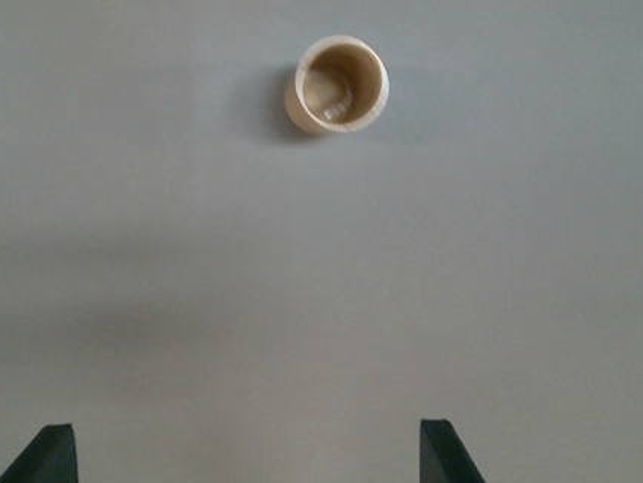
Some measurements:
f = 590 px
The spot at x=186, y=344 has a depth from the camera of 0.663m.
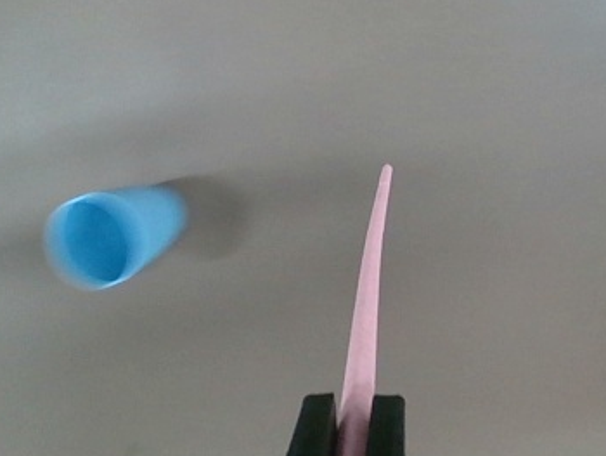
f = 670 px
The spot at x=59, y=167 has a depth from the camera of 0.689m.
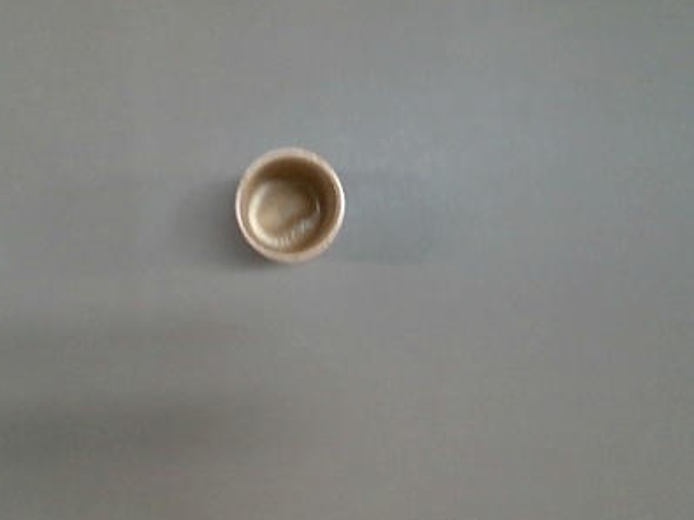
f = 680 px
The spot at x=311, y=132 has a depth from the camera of 0.626m.
